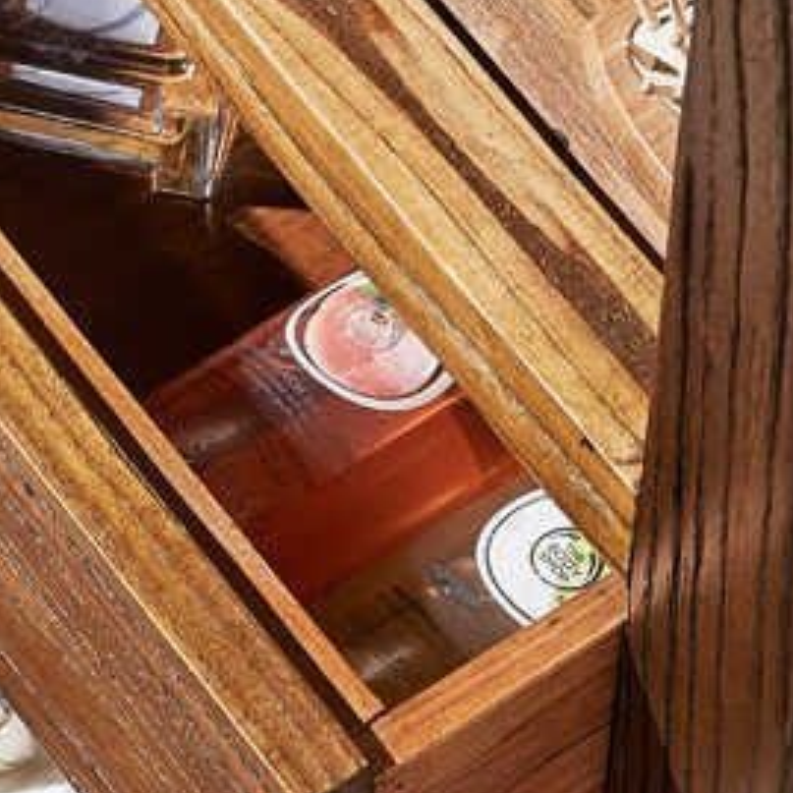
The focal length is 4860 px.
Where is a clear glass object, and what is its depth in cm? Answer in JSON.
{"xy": [57, 42], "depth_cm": 136.9}
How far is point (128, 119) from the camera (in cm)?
137.6
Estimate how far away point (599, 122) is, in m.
1.125
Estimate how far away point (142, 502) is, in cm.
112.6
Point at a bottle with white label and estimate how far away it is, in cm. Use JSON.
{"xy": [458, 588], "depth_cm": 128.0}
